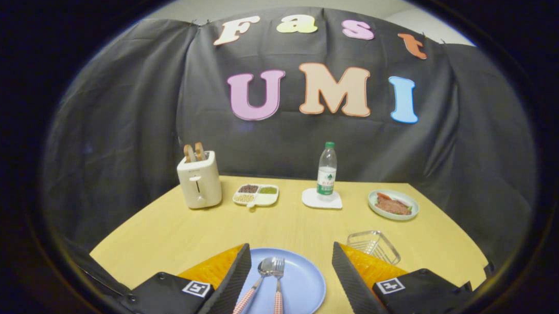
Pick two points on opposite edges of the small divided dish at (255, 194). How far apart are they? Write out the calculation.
Real size: about 16.0 cm
Edge pixels: (233, 195), (278, 195)
Size in pixels = 278 - 233 = 45 px
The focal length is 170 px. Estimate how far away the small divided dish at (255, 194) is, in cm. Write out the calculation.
Distance from the camera = focal length * real size / size in pixels = 170 * 16.0 / 45 = 60.4 cm
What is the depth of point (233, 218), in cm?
47.0
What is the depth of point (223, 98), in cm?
73.1
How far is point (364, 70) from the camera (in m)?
0.641
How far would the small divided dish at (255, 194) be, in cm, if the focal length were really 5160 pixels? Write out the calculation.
Distance from the camera = focal length * real size / size in pixels = 5160 * 16.0 / 45 = 1834.7 cm
